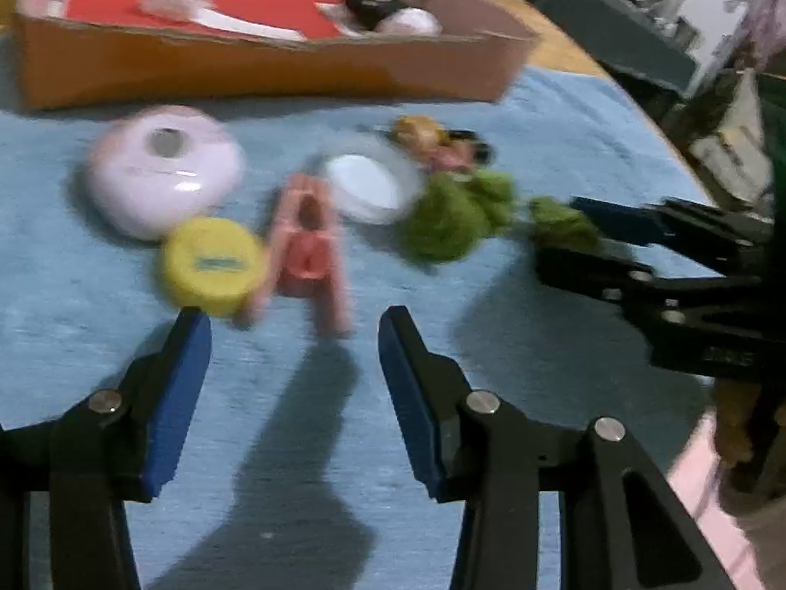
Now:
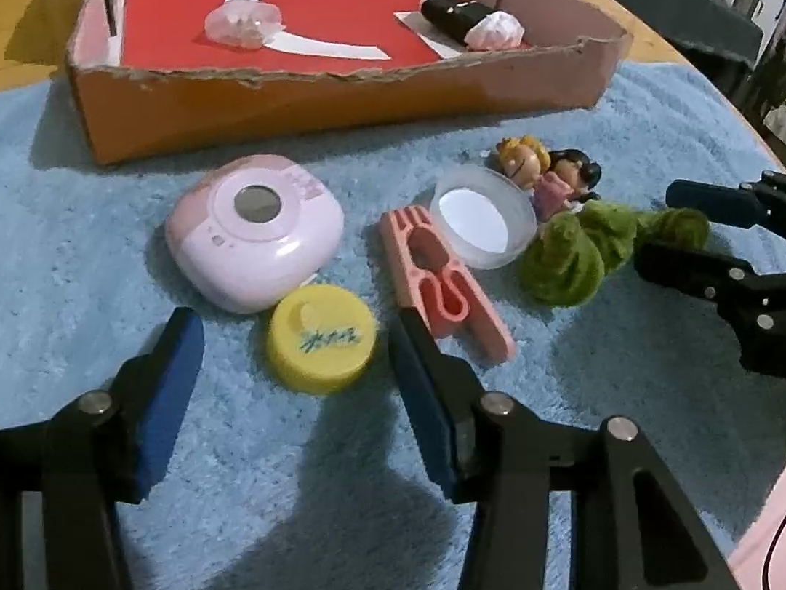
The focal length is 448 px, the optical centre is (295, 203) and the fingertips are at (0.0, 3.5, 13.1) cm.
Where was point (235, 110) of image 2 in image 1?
[159, 68]
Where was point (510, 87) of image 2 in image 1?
[415, 72]
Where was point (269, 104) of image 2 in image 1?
[190, 65]
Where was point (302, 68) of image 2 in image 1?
[223, 35]
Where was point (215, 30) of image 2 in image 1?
[150, 3]
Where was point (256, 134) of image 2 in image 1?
[176, 93]
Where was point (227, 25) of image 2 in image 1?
out of view
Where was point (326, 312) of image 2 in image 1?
[219, 241]
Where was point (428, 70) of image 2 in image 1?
[335, 44]
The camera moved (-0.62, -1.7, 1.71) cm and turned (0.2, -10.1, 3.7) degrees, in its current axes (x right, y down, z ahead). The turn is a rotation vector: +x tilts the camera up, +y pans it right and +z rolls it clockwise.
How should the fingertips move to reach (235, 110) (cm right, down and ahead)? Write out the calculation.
Match in image 1: (159, 68)
Lens distortion: too large to triangulate
Depth ≈ 14.6 cm
Right of the camera = (x - centre x) * depth / focal length = (235 - 295) * 14.6 / 448 = -2.0 cm
Down from the camera = (y - centre y) * depth / focal length = (110 - 203) * 14.6 / 448 = -3.0 cm
From the fingertips = (right, down, depth) - fingertips = (-2.0, -3.0, 14.6) - (0.0, 3.5, 13.1) = (-2.0, -6.5, 1.5) cm
If I closed now, would that point be between the fingertips? no
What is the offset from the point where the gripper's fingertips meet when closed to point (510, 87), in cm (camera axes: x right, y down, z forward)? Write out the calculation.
Match in image 1: (415, 72)
Lens distortion: too large to triangulate
Depth ≈ 17.7 cm
Right of the camera ≈ 9.5 cm
Down from the camera ≈ -5.1 cm
From the fingertips = (right, down, depth) - fingertips = (9.5, -5.1, 17.7) - (0.0, 3.5, 13.1) = (9.5, -8.6, 4.6) cm
If I closed now, would that point be between the fingertips? no
